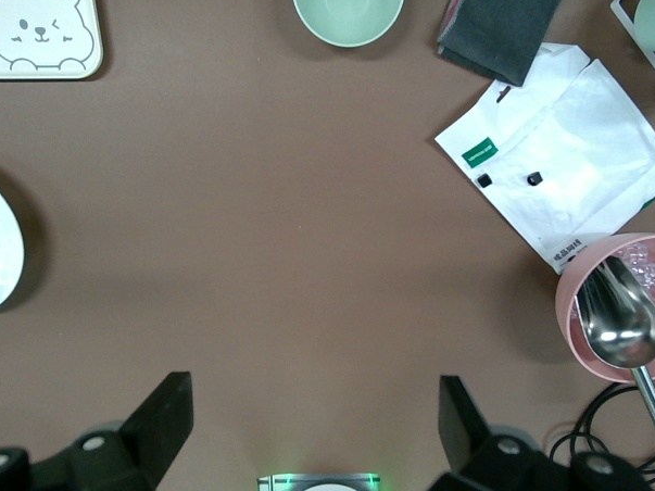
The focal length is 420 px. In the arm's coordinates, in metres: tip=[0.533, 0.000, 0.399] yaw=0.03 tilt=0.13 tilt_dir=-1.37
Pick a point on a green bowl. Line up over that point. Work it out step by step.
Green bowl: at (348, 8)
Where the gripper would land: (329, 205)
Gap right in the picture ≈ 0.027 m
Gap up in the picture ≈ 0.233 m
Picture right, in the arm's axes = (cos(yaw), sin(yaw)) = (cos(0.03), sin(0.03)) = (1.000, 0.030)
Picture up, in the arm's axes = (-sin(yaw), cos(yaw)) = (-0.030, 1.000)
Move = gap right · picture right + gap up · picture up = 0.027 · (1.000, 0.030) + 0.233 · (-0.030, 1.000) = (0.020, 0.234) m
New position = tip + move = (0.533, 0.000) + (0.020, 0.234) = (0.553, 0.234) m
Distance to move = √(0.020² + 0.234²) = 0.235 m
Lined up before the move (within 0.02 m)? 0.235 ≥ 0.02, so no
